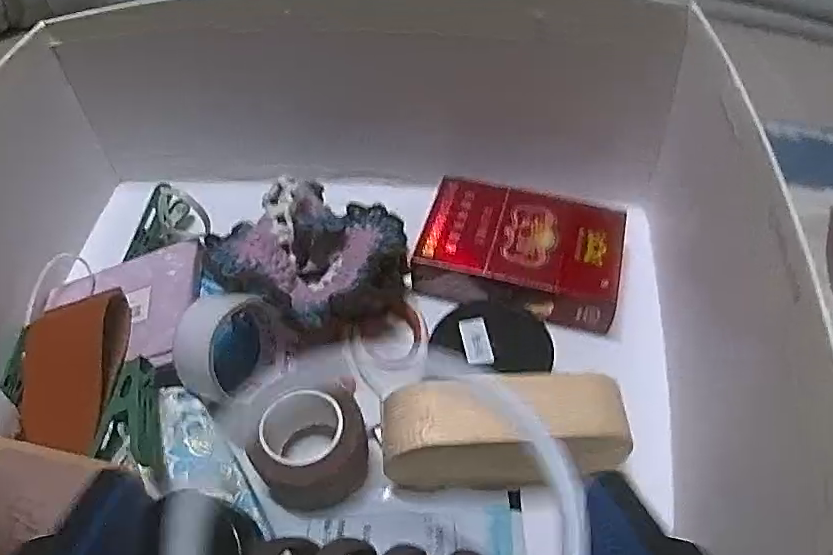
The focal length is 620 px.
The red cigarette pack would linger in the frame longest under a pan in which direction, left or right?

right

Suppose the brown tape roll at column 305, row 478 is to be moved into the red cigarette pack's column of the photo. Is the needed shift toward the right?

yes

